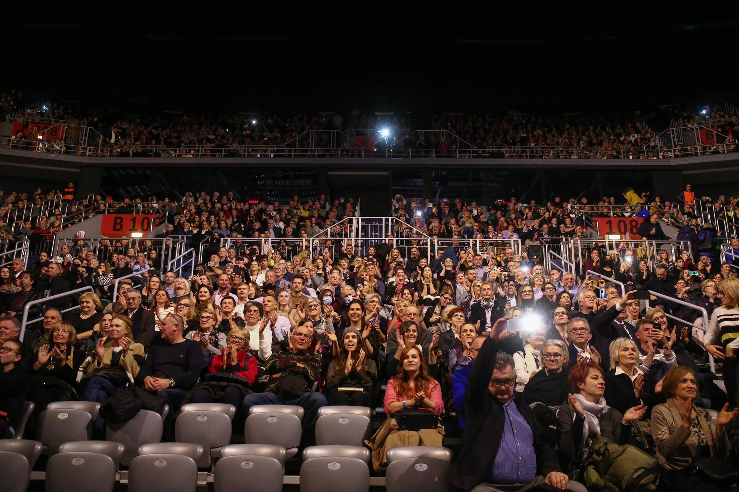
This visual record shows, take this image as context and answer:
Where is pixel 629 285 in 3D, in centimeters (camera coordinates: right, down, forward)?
(399, 60, 800)

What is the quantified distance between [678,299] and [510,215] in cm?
688

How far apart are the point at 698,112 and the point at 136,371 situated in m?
20.0

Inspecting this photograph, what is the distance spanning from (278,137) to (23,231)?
307 inches

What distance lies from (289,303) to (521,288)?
2.92 metres

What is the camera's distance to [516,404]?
345 cm

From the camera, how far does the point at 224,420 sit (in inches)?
152

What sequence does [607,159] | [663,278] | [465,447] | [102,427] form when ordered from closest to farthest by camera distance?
[465,447], [102,427], [663,278], [607,159]

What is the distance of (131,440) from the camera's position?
3.87 m

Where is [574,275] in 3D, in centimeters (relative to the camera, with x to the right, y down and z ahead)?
(347, 50, 882)

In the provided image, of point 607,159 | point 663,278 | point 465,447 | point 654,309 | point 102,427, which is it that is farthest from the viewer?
point 607,159

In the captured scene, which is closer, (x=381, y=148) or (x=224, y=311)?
(x=224, y=311)

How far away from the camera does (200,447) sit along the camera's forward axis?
11.5 feet

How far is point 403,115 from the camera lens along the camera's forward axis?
62.1 ft

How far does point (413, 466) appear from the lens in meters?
3.22

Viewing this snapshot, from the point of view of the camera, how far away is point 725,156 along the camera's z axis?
1509 centimetres

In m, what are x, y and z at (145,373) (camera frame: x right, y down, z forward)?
(-1.89, 1.08, 4.40)

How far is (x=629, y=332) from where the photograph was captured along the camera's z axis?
4961 mm

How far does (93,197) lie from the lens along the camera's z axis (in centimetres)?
1572

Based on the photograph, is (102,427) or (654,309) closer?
(102,427)

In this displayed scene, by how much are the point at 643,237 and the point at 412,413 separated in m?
10.3

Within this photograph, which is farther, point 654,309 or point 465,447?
point 654,309

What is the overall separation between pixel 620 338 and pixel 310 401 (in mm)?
2517
